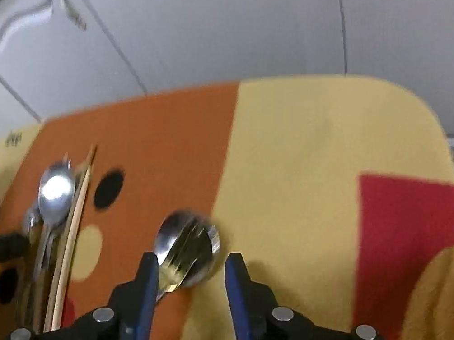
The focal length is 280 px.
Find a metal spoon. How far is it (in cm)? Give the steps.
Location: (188, 244)
Opposite edges: (184, 210), (189, 287)
Span in pixels = √((189 − 184)² + (287 − 210)²) = 77 px
True span ≈ 4.1 cm
Distance = focal length × true span ÷ span in pixels = 280 × 4.1 ÷ 77 = 14.9 cm
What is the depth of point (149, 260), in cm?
11.1
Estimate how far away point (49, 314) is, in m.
0.161
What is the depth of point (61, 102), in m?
0.737
